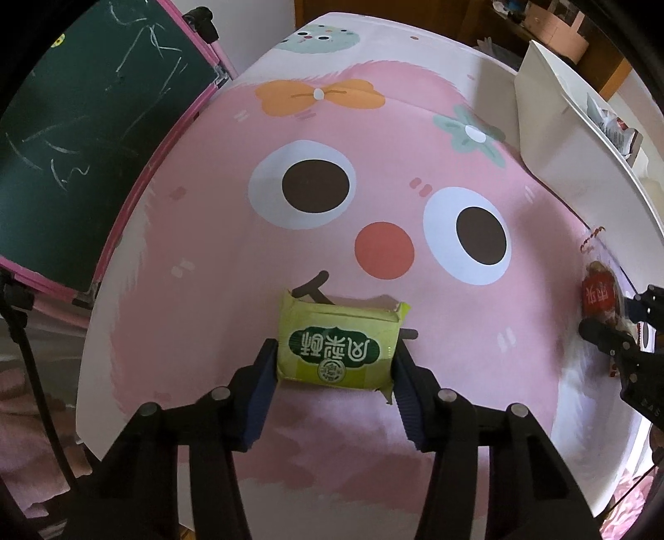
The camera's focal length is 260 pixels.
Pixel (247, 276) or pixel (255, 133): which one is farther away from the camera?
Pixel (255, 133)
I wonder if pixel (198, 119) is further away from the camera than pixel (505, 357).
Yes
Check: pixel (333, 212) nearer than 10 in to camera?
Yes
